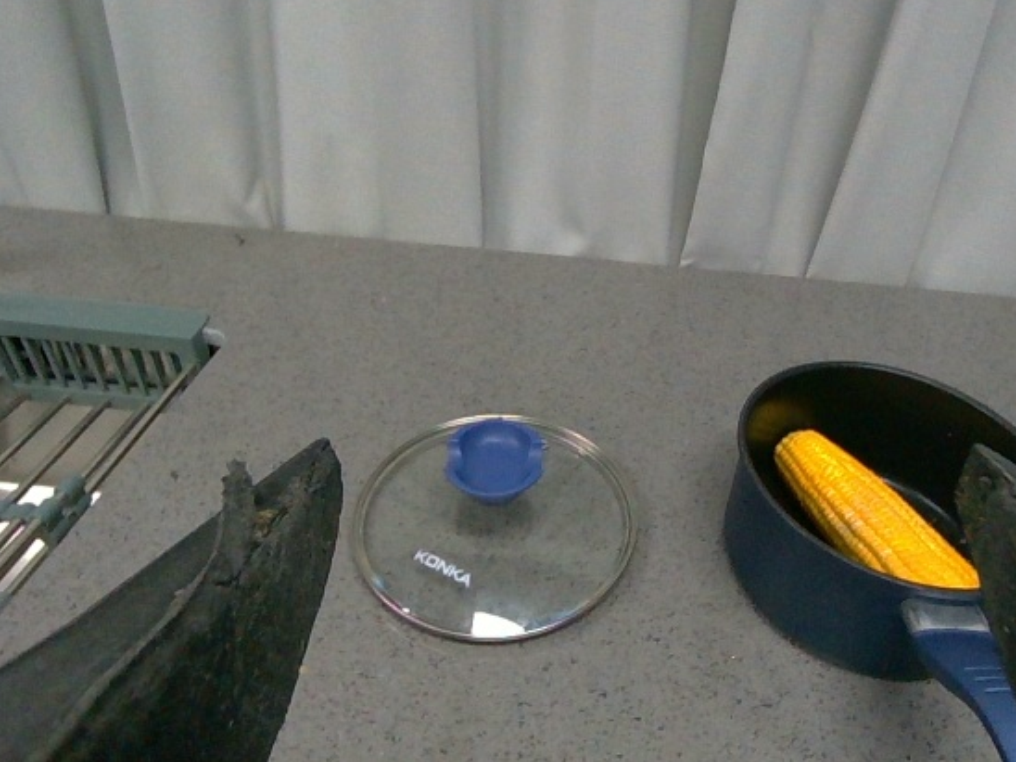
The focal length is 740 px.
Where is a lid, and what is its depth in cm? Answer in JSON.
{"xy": [494, 525], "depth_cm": 44.7}
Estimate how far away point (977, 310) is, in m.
0.704
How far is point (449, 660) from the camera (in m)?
0.374
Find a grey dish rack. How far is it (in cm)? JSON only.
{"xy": [67, 388], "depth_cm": 63.2}
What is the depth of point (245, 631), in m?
0.074
